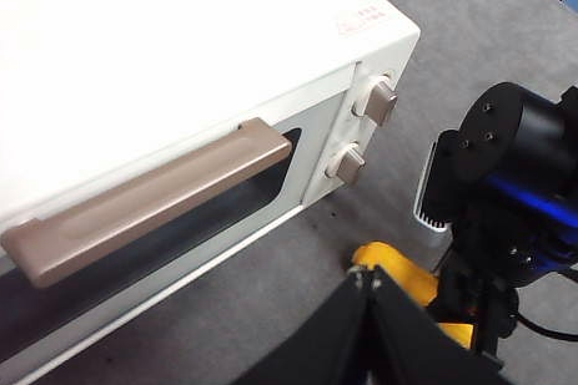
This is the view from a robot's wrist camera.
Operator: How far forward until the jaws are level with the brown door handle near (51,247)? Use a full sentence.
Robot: Looking down the gripper's axis, the fingertips are behind the brown door handle near (51,247) by 9.9cm.
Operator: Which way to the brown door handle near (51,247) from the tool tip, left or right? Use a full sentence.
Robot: To center on the brown door handle near (51,247), the arm must translate left.
